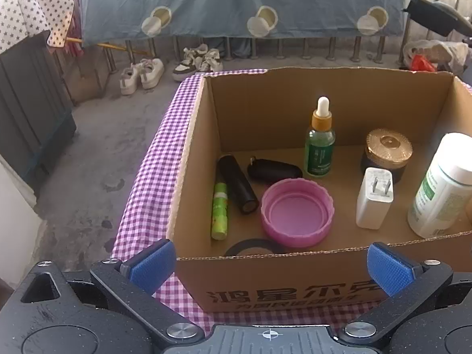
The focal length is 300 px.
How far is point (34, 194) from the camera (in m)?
0.89
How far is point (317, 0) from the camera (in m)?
1.33
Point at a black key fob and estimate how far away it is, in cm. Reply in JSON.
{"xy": [274, 170], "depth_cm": 34.8}
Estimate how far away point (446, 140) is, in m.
0.24
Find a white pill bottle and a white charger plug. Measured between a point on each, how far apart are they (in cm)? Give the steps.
White pill bottle: at (447, 185), depth ≈ 23.6 cm
White charger plug: at (374, 203), depth ≈ 27.9 cm
Gap in the image plane ≈ 6.1 cm
Depth gap = 27.9 - 23.6 = 4.3 cm
Total distance = √(gap in the image plane² + depth gap²) = √(6.1² + 4.3²) = 7.5 cm
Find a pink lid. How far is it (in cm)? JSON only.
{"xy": [297, 212], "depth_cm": 31.7}
